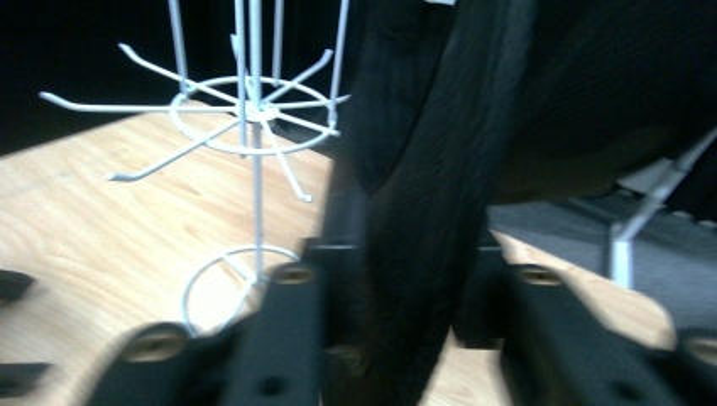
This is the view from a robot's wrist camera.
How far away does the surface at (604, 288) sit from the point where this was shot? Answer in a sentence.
The picture puts the surface at (604, 288) at a depth of 454 millimetres.
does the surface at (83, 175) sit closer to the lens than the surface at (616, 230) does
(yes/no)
yes
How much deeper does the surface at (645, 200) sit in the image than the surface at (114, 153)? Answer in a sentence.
Behind the surface at (114, 153), at a greater camera distance, sits the surface at (645, 200), by 903 millimetres.
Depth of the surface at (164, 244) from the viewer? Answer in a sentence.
Relative to the camera, the surface at (164, 244) sits at a depth of 399 millimetres.
